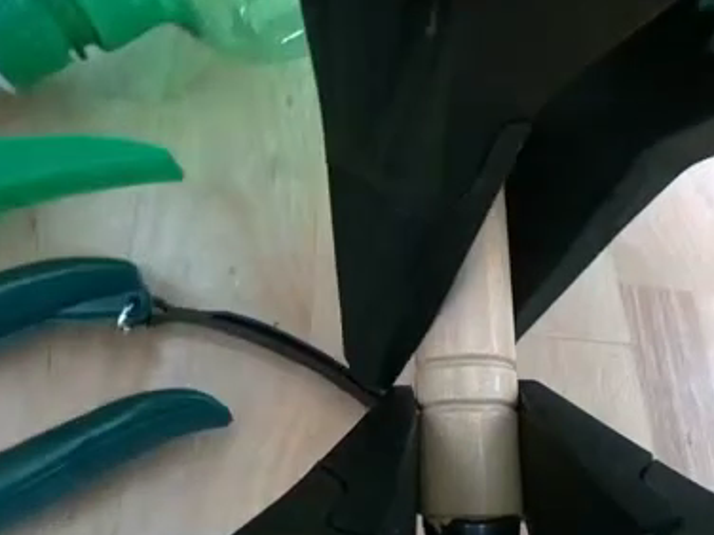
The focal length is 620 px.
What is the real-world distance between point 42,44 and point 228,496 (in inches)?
4.58

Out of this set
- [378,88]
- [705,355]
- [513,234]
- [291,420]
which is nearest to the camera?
[378,88]

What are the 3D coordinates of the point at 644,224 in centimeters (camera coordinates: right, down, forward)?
(9.5, -1.4, 19.7)

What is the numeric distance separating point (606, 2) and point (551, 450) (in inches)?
2.14

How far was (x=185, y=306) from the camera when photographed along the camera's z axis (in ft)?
0.497

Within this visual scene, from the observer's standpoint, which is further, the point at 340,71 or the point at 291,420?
the point at 291,420

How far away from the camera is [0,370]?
0.443 feet

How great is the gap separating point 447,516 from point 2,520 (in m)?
0.083

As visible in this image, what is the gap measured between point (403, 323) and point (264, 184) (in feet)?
0.297

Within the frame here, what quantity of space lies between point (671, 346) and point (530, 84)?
0.129m

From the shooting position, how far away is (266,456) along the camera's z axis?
13.6cm

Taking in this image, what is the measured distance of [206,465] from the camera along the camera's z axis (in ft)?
0.436

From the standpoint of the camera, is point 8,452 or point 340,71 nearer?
point 340,71

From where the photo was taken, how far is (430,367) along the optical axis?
0.097 metres

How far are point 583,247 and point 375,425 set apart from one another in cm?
5.1

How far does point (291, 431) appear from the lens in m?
0.140

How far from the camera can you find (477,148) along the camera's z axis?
0.080 metres

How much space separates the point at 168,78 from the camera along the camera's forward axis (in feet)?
0.619

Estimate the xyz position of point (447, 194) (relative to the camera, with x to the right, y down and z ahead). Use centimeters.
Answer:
(1.2, -1.0, 8.4)

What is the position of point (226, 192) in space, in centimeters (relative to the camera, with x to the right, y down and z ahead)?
(-3.5, -2.0, 17.2)

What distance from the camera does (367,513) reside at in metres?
0.062

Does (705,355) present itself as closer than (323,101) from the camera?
No

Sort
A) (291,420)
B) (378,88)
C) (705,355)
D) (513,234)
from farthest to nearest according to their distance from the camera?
1. (705,355)
2. (291,420)
3. (513,234)
4. (378,88)
